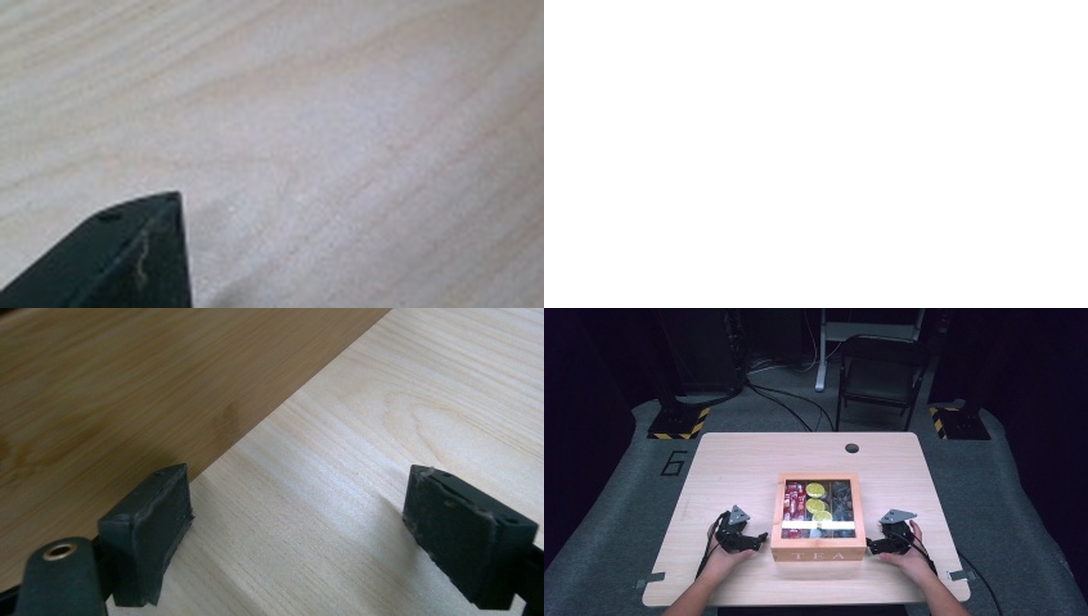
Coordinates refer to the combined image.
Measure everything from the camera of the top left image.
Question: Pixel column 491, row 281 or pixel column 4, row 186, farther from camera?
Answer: pixel column 4, row 186

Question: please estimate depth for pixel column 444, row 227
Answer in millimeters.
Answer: 106

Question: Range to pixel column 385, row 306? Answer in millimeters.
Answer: 101

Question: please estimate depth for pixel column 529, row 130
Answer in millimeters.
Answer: 112

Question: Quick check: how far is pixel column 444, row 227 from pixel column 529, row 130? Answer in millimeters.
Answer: 24

